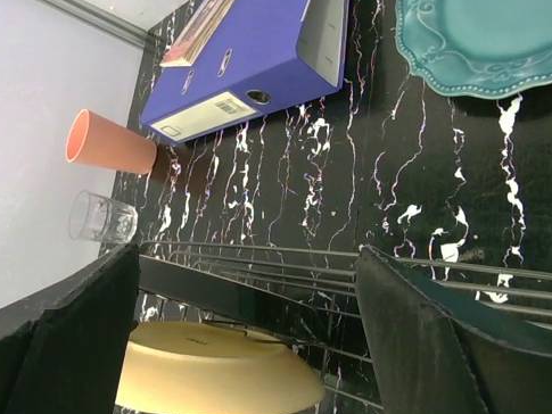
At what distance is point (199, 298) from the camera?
0.273 m

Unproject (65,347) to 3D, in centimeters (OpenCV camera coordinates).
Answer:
(-4.3, 2.9, 8.9)

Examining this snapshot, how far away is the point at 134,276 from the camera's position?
14.1 centimetres

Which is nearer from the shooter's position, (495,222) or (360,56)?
(495,222)

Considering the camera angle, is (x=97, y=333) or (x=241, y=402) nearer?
(x=97, y=333)

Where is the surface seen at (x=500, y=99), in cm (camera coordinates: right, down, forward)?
(16.7, -8.0, 33.9)

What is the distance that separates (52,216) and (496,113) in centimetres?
73.4

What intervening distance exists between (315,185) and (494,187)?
17.4 centimetres

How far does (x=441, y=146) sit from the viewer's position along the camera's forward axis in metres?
0.366

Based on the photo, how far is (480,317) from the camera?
0.286 ft

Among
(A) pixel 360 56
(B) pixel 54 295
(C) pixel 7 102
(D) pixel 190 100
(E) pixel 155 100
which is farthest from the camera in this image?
(C) pixel 7 102

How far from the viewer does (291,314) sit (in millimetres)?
302

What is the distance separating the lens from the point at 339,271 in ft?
1.345

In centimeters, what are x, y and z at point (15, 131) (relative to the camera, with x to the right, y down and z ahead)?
(-46.0, -13.3, 75.2)

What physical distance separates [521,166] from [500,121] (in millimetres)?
40

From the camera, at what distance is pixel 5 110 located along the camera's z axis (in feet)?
2.437

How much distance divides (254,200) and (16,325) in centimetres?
44.7

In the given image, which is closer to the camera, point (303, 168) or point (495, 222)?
point (495, 222)

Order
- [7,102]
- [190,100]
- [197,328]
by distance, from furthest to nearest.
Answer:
[7,102], [190,100], [197,328]

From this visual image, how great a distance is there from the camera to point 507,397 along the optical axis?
0.208 feet

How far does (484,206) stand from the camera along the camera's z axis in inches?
13.01

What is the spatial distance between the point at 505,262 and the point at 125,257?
0.886ft

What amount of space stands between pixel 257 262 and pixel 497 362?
42.6 cm
